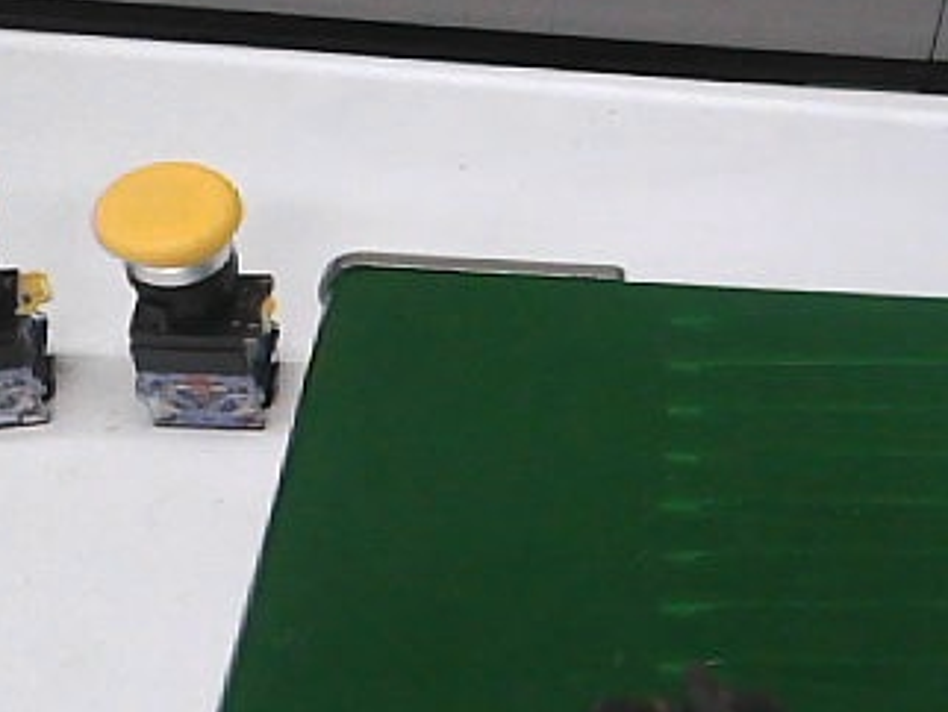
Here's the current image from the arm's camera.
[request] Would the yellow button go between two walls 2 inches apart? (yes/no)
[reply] yes
